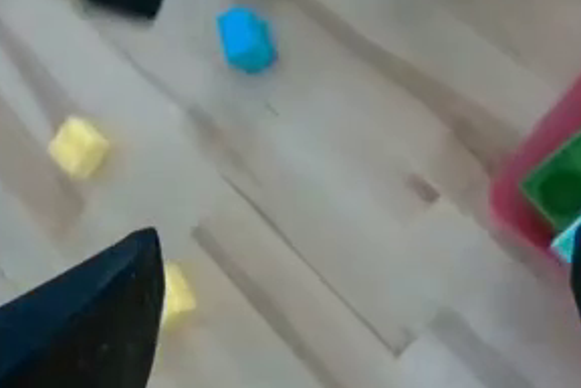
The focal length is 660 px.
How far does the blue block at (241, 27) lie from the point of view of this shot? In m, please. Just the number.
0.423
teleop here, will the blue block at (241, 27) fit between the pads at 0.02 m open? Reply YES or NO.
NO
